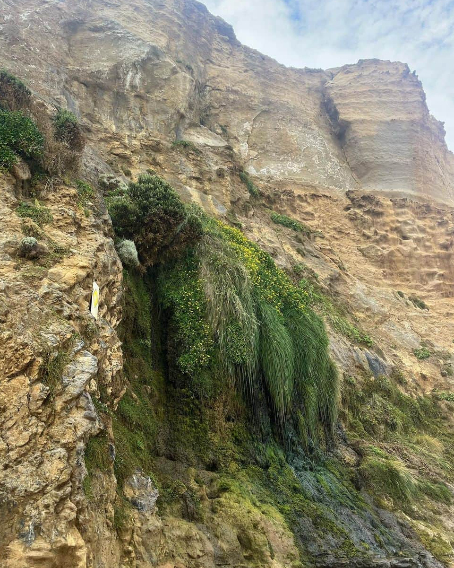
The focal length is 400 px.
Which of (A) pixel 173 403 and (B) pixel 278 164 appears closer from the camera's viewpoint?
(A) pixel 173 403

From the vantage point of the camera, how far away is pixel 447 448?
484 inches

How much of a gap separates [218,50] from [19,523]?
3564 cm

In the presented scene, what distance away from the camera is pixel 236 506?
657cm

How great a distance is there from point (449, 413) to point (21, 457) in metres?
14.5

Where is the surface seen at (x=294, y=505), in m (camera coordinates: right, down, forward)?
(1.23, 4.07, 7.30)

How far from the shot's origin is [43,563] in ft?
11.7

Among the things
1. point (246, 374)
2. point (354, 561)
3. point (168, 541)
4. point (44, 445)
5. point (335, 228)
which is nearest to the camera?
point (44, 445)

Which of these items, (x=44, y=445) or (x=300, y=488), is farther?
(x=300, y=488)

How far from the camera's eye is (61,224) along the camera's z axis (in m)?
7.37

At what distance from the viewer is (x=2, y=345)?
177 inches

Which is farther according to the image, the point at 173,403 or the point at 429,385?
the point at 429,385

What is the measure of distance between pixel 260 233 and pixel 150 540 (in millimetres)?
13059

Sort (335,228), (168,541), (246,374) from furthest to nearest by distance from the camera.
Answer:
(335,228), (246,374), (168,541)

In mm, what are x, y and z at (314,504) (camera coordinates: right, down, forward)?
(1661, 4194, 7586)

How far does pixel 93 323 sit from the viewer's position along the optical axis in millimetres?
6174

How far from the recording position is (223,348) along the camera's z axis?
8297 millimetres

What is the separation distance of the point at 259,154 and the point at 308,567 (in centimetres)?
2277

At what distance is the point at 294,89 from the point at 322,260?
19852mm

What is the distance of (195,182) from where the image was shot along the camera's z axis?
17.0 metres

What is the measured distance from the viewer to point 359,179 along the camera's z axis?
88.8 feet

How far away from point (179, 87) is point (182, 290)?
15.5 metres

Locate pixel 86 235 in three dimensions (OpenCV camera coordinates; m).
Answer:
(-2.73, -0.93, 7.77)
